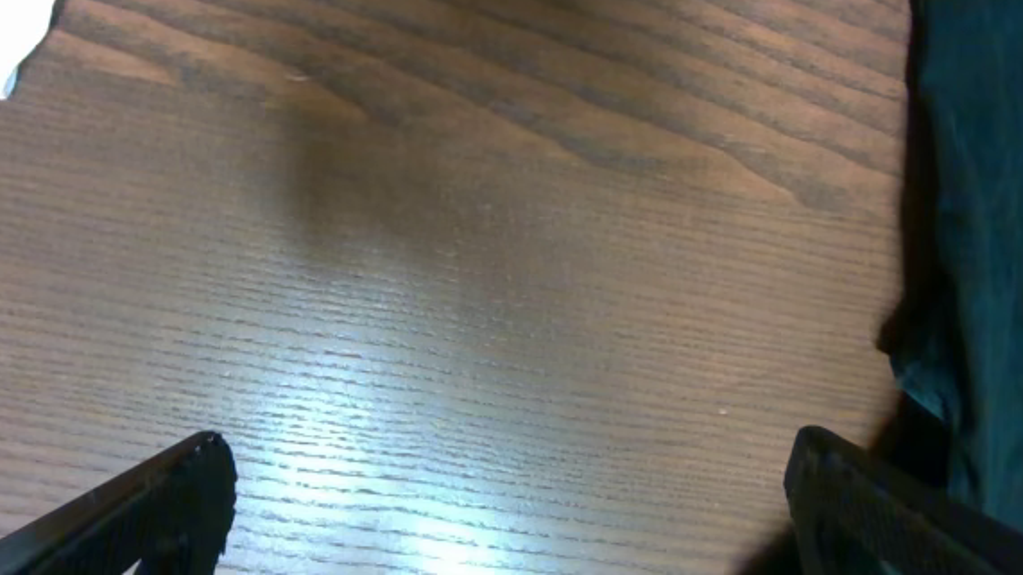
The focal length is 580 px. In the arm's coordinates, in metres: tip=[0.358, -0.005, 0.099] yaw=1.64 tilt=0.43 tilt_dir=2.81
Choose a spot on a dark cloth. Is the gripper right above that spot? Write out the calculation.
Dark cloth: at (982, 350)
Where the gripper would land: (441, 331)
Offset right in the picture ≈ 0.217 m
Offset up in the picture ≈ -0.011 m
Picture right, in the arm's axes = (cos(yaw), sin(yaw)) = (cos(1.64), sin(1.64)) = (-0.069, 0.998)
Picture up, in the arm's axes = (-sin(yaw), cos(yaw)) = (-0.998, -0.069)
Move = offset right * picture right + offset up * picture up = 0.217 * (-0.069, 0.998) + (-0.011) * (-0.998, -0.069) = (-0.004, 0.217) m
Target = tip + move = (0.358, -0.005) + (-0.004, 0.217) = (0.354, 0.212) m
Length of the move = sqrt((-0.004)^2 + 0.217^2) = 0.217 m
Lined up (within 0.02 m)? 0.217 >= 0.02, so no
